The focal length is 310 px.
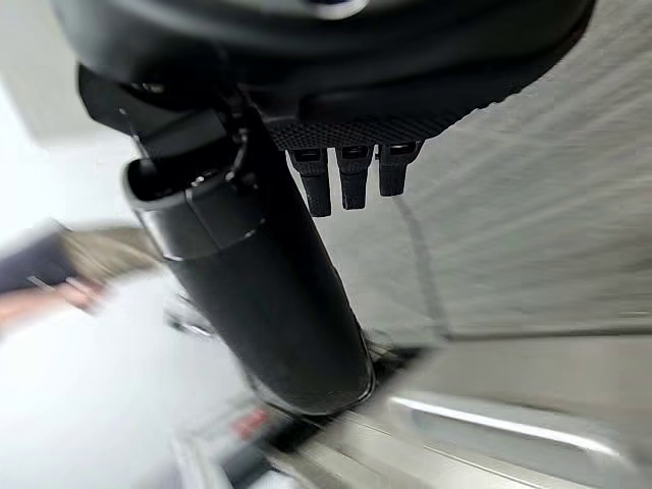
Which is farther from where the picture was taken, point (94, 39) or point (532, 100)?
point (532, 100)

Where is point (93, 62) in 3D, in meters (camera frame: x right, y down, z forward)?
(-0.034, -0.029, 0.046)

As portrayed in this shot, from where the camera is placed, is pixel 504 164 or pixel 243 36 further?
pixel 504 164

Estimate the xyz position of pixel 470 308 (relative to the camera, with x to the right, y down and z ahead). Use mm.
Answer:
(406, 151, 854)

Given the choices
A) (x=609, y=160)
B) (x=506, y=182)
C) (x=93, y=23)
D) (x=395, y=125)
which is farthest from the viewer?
(x=506, y=182)

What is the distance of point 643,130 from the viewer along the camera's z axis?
46.5 centimetres

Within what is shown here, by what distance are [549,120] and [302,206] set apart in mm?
675

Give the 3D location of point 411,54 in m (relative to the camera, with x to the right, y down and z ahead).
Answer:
(0.013, -0.030, 0.046)

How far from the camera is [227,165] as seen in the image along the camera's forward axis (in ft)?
0.18

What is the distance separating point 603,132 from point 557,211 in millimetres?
152

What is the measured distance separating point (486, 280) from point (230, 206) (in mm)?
848

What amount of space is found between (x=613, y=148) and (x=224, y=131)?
2.244ft

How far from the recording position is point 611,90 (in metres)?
0.47

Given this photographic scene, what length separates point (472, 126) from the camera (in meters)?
0.66

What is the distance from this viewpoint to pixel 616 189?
520mm

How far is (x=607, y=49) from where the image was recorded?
0.46 meters

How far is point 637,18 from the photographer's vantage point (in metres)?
0.42

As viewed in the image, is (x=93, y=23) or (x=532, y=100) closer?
(x=93, y=23)

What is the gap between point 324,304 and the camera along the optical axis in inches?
2.99

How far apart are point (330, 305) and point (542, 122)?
677 millimetres

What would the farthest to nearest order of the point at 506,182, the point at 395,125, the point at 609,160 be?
the point at 506,182
the point at 609,160
the point at 395,125

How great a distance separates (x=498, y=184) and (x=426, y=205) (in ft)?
0.64

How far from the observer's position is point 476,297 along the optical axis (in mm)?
825
